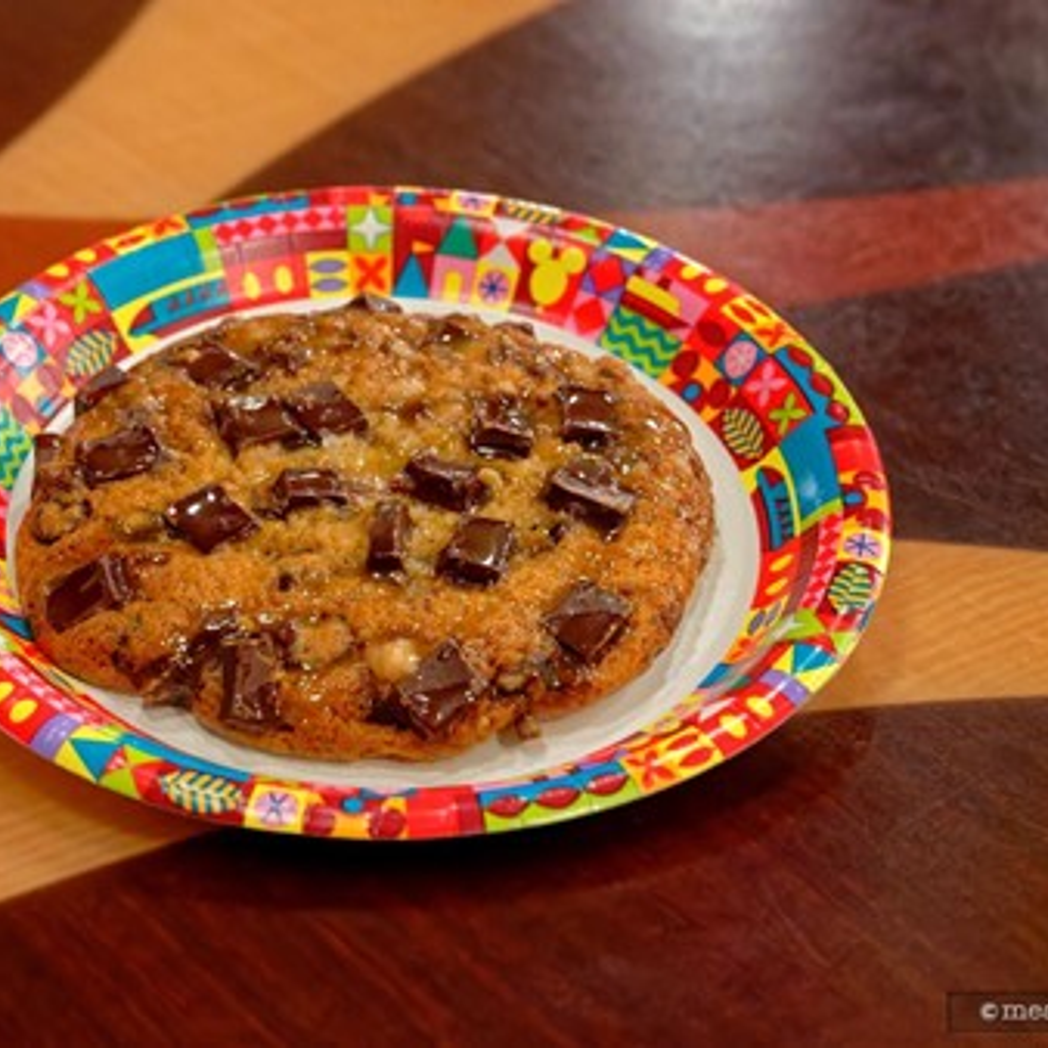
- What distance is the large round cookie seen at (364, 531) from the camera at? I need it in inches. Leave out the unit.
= 18.5
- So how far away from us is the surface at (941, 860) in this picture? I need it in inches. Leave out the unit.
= 17.9
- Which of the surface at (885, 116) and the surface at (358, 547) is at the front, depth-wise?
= surface at (358, 547)
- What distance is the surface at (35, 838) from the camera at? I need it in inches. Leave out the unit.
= 17.9
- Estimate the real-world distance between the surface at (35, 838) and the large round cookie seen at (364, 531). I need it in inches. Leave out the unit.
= 2.9
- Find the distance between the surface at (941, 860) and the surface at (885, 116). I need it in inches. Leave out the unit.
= 9.5
